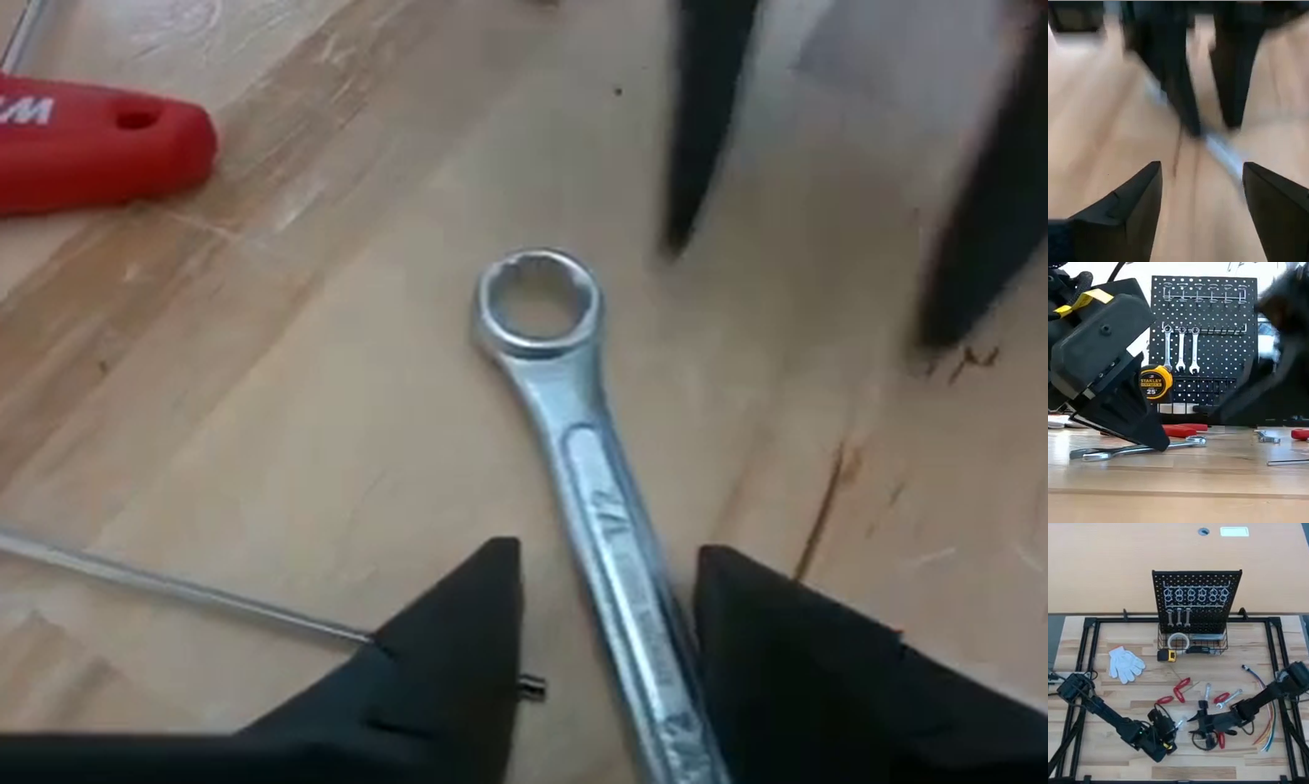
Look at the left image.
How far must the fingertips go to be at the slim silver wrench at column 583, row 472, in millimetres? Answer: approx. 18 millimetres
